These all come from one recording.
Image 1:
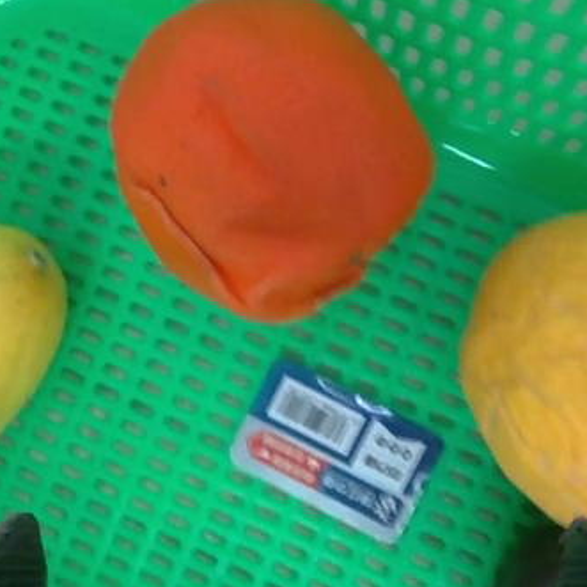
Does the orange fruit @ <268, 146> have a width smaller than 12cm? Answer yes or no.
Yes

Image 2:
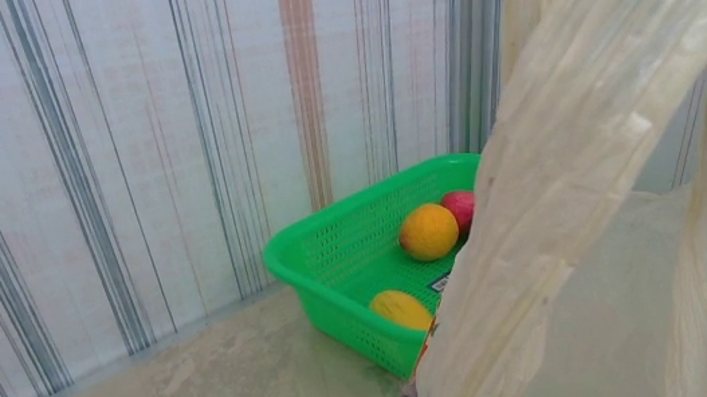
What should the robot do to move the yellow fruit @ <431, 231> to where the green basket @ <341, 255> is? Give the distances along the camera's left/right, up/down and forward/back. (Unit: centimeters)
left 10.8, down 2.9, back 1.7

